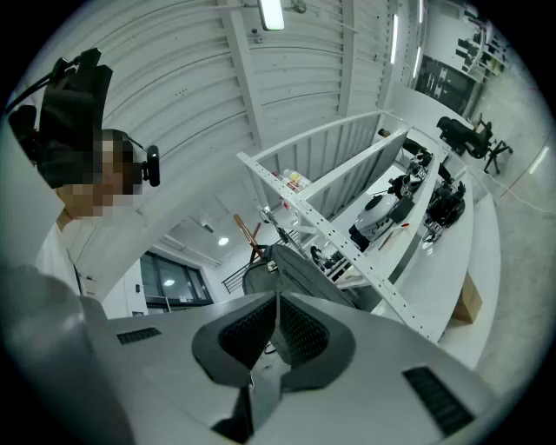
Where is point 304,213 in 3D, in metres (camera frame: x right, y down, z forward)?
(0.107, -0.044, 0.535)

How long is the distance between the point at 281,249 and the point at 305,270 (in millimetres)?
131

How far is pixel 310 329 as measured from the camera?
2.63 inches

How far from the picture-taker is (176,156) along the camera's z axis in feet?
4.050

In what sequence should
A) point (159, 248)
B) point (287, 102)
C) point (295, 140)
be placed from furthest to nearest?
point (159, 248)
point (287, 102)
point (295, 140)

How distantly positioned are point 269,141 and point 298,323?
2253 millimetres

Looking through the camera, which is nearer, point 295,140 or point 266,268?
point 266,268

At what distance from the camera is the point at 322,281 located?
0.425m

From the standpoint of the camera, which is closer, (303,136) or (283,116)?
(303,136)

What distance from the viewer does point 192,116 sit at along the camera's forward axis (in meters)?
1.050

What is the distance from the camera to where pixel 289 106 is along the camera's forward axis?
160.7 centimetres

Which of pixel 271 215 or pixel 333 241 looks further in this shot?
pixel 271 215

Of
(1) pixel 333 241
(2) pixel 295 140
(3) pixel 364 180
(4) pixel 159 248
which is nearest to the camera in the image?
(1) pixel 333 241

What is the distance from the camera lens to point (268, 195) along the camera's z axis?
111.0 centimetres

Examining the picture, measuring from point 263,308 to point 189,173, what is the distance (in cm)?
194.6

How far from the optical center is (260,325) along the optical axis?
3.24 inches

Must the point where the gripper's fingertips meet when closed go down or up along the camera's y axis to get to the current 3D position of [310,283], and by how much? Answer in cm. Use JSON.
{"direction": "down", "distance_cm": 15.4}

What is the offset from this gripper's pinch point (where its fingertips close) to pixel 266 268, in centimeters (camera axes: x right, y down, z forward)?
(-4.4, 13.0, 42.2)

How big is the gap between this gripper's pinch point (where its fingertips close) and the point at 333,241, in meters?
0.415

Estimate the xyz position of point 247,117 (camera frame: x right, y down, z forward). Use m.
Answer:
(-0.415, -1.407, 1.435)

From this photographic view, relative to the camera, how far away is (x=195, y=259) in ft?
17.559

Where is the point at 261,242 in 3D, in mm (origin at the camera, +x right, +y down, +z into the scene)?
(-858, 879, 6348)

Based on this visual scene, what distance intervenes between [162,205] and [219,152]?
1035mm

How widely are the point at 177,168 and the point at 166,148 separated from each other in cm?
28.4

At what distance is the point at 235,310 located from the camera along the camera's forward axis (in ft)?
0.230

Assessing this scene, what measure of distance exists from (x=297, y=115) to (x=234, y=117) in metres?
1.065

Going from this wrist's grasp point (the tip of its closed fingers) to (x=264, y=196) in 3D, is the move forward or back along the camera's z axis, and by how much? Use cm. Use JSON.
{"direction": "forward", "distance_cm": 98.4}
